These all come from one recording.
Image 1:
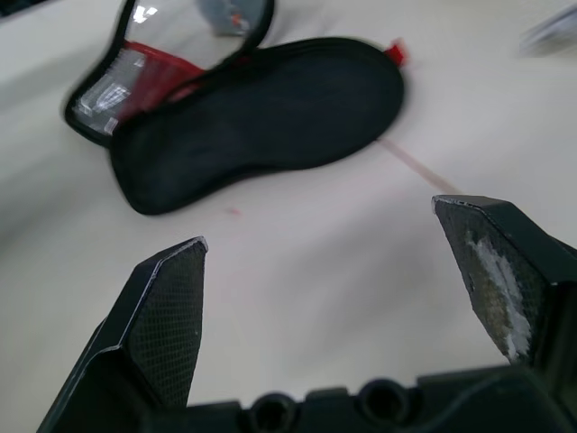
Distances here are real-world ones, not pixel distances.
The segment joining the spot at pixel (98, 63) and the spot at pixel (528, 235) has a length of 41.4 cm.
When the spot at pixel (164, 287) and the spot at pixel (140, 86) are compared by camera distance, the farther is the spot at pixel (140, 86).
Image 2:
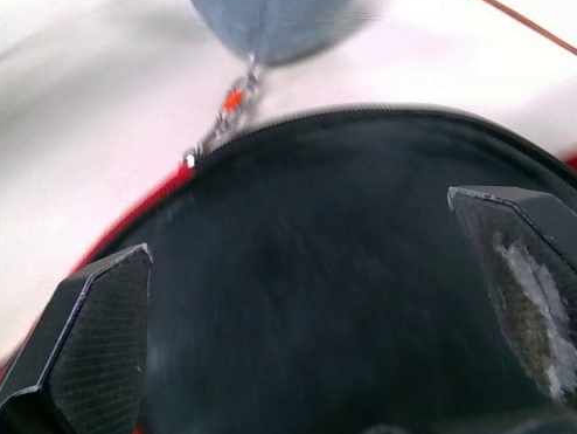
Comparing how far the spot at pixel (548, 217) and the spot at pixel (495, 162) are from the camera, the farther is the spot at pixel (495, 162).
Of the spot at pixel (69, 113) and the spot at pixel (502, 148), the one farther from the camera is the spot at pixel (69, 113).
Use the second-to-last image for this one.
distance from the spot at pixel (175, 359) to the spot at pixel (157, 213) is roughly 19.6 cm
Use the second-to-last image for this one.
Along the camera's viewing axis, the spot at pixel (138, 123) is 31.4 cm out.
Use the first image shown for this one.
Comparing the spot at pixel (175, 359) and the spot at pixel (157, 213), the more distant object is the spot at pixel (157, 213).
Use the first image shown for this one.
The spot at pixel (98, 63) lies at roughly 36.4 cm from the camera.
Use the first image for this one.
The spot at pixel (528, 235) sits 6.6 cm from the camera.
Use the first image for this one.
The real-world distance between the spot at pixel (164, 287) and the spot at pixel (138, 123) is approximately 27.9 cm.
